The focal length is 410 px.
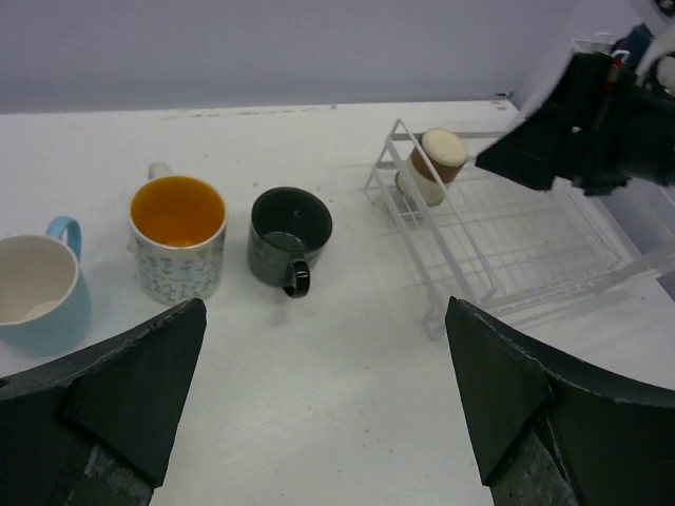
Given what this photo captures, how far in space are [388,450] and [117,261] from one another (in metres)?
0.359

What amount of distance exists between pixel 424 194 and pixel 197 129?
34.0 centimetres

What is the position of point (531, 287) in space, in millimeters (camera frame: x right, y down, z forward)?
(281, 47, 615)

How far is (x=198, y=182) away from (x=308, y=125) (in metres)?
0.314

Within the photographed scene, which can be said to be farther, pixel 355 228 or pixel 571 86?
pixel 355 228

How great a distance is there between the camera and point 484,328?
0.374 ft

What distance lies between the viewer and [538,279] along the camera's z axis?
2.065 ft

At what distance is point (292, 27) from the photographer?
61.2 cm

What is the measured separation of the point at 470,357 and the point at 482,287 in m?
0.494

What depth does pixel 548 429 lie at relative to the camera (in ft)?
0.267

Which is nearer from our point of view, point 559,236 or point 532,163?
point 532,163

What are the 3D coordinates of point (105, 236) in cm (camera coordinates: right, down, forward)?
(-27.2, -2.2, 46.6)

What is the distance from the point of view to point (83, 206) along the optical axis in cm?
47.8

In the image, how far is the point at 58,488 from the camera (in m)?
0.074

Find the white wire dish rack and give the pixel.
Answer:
[506,232]

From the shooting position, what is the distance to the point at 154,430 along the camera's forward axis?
107 millimetres

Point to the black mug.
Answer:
(287, 240)

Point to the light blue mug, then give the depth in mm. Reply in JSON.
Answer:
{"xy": [37, 290], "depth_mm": 365}

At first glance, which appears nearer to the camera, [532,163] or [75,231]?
[532,163]

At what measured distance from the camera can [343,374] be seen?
0.461m
